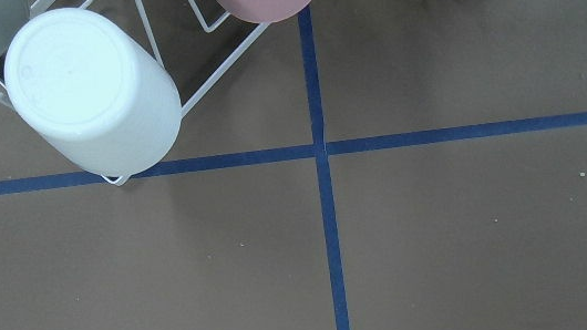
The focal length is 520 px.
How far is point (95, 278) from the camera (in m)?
0.381
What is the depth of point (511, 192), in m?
0.391
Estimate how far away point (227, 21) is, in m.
0.384
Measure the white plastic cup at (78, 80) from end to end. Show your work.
Real span ≈ 9.1 cm
Edge pixels: (22, 29), (162, 156)
Span in the image = √((162 − 22)² + (156 − 29)²) = 189 px
